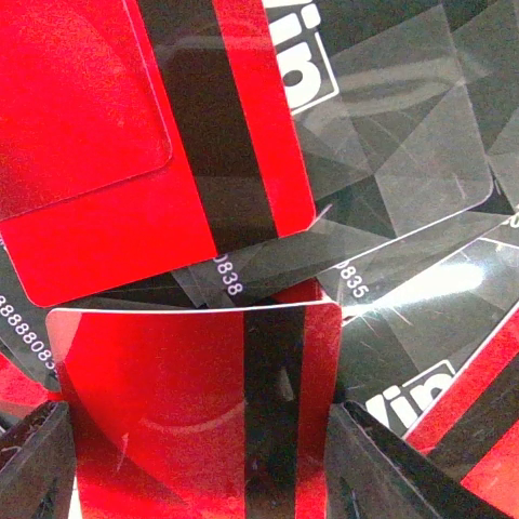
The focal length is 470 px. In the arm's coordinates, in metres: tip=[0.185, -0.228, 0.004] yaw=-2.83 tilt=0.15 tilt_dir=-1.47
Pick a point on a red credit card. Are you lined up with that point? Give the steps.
Red credit card: pixel (201, 406)
Spot straight below the gripper: (201, 427)
Error right in the picture ≈ 0.000 m
Error up in the picture ≈ 0.007 m
Picture right, in the arm's axes = (cos(yaw), sin(yaw)) = (cos(-2.83), sin(-2.83)) = (-0.952, -0.307)
Picture up, in the arm's axes = (-sin(yaw), cos(yaw)) = (0.307, -0.952)
Move = error right × picture right + error up × picture up = 0.000 × (-0.952, -0.307) + 0.007 × (0.307, -0.952) = (0.002, -0.007) m
New position = tip + move = (0.185, -0.228) + (0.002, -0.007) = (0.187, -0.235) m
Length of the move = √(0.002² + (-0.007)²) = 0.007 m
Lined up (within 0.02 m)? 0.007 < 0.02, so yes
